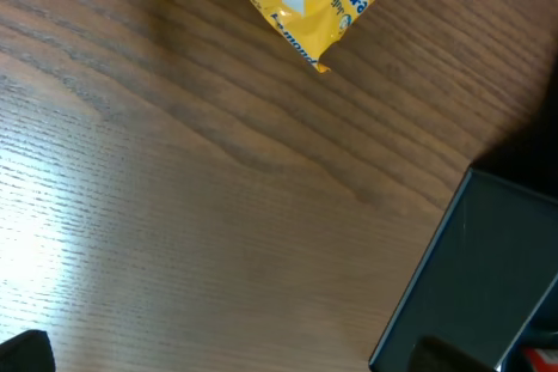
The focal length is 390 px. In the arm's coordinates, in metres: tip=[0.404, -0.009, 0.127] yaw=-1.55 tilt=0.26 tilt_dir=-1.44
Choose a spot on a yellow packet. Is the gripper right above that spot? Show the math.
Yellow packet: at (313, 22)
Going straight down, the gripper lands at: (162, 176)
Gap right in the image: about 0.070 m
Gap up in the image: about 0.078 m
Image right, in the arm's axes = (cos(yaw), sin(yaw)) = (cos(-1.55), sin(-1.55)) = (0.021, -1.000)
Image up, in the arm's axes = (-sin(yaw), cos(yaw)) = (1.000, 0.021)
Move = gap right * image right + gap up * image up = 0.070 * (0.021, -1.000) + 0.078 * (1.000, 0.021) = (0.079, -0.068) m
Goal = tip + move = (0.404, -0.009) + (0.079, -0.068) = (0.483, -0.077) m
Distance to move = sqrt(0.079^2 + (-0.068)^2) = 0.104 m
Lined up (within 0.02 m)? 0.104 >= 0.02, so no
